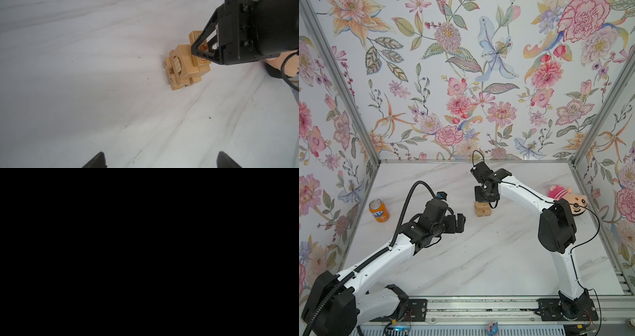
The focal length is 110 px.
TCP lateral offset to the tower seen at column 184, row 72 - Right: 5 cm
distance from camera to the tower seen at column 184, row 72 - 22 cm
